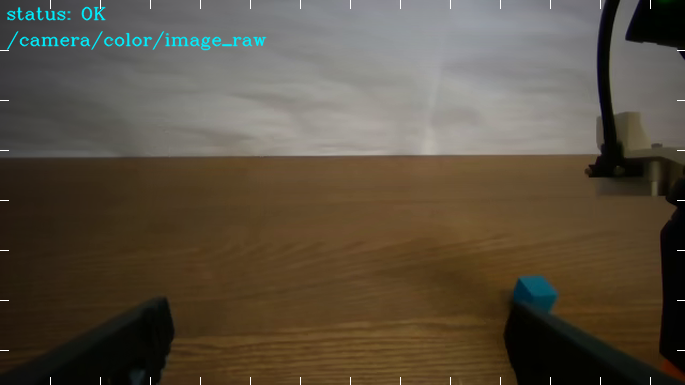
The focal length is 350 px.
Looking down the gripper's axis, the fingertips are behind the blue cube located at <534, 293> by 189 mm.
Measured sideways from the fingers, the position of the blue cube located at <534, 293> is 176 mm to the right.
